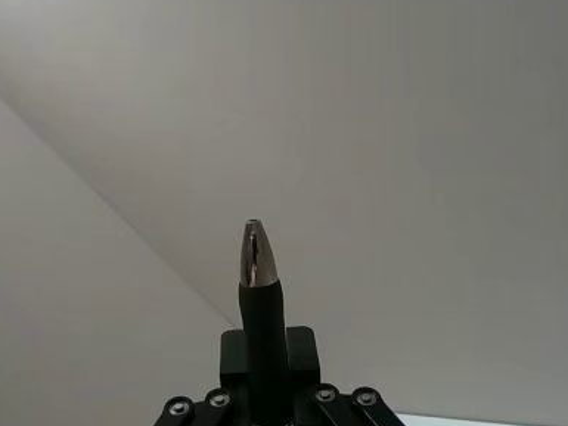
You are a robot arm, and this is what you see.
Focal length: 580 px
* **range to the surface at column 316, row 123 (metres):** 0.446
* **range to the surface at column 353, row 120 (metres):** 0.418
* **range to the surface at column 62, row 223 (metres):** 0.855
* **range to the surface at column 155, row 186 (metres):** 0.733
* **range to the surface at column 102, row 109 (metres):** 0.668
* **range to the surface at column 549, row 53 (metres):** 0.290
